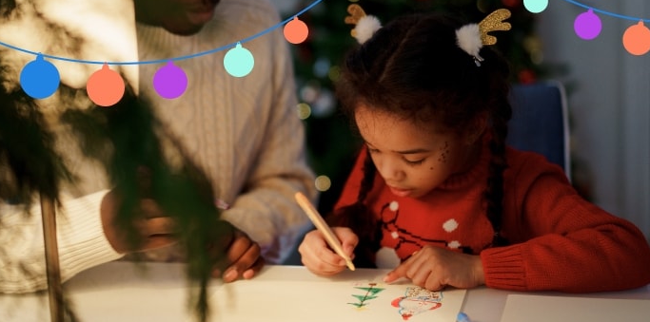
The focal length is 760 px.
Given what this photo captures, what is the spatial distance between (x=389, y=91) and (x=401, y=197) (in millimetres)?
252

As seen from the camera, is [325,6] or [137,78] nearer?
[137,78]

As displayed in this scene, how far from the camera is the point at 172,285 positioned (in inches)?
41.0

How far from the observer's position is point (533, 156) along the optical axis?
1.25 meters

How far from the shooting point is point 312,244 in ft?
3.68

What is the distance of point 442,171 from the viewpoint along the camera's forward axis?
3.69 ft

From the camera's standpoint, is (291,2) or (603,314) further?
(291,2)

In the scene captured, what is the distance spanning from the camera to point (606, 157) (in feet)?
10.3

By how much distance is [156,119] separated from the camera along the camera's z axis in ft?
1.51

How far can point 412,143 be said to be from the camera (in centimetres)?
107

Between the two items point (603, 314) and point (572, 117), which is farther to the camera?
point (572, 117)

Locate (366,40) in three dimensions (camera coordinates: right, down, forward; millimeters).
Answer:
(65, -188, 1191)

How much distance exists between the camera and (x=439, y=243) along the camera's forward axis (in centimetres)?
123

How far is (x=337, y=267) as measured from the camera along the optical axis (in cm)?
108

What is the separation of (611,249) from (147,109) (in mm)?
763

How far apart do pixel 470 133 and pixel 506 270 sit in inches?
9.2

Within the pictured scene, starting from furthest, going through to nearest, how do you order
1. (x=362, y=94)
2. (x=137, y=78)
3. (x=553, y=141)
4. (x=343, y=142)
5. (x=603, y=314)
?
(x=343, y=142) > (x=553, y=141) > (x=362, y=94) > (x=603, y=314) > (x=137, y=78)

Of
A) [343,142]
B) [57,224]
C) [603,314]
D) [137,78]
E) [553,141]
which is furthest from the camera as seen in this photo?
[343,142]

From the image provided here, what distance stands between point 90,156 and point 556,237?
0.76 m

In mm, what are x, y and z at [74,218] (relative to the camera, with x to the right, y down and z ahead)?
(-241, 56, 736)

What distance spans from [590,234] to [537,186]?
167 mm

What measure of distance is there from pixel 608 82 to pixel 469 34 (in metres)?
2.25

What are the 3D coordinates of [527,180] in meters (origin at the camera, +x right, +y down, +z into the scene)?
(0.32, 0.03, 1.20)
